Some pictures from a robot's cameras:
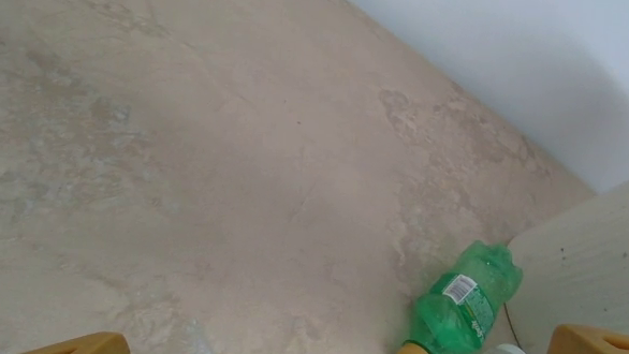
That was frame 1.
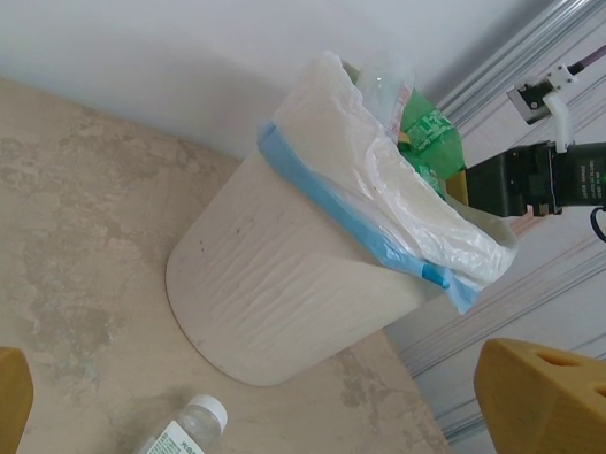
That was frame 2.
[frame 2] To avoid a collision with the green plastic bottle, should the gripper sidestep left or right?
left

